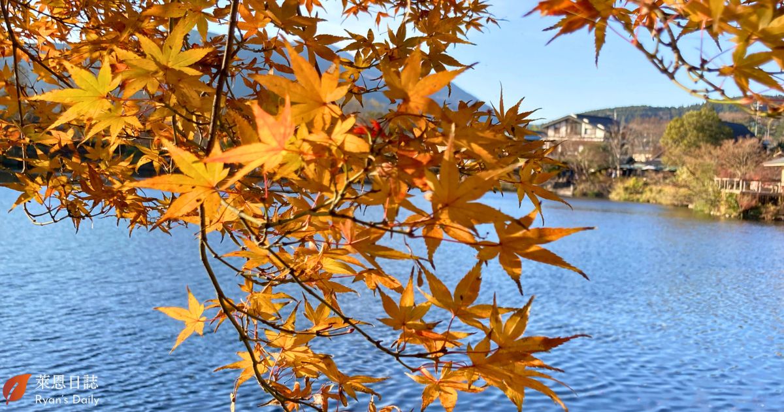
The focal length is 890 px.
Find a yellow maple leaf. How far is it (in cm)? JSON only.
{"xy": [185, 182], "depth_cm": 51.5}
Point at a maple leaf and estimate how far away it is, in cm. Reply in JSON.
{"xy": [524, 246], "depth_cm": 51.2}
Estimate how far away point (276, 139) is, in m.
0.510
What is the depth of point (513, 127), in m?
0.538
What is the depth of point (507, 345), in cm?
52.0
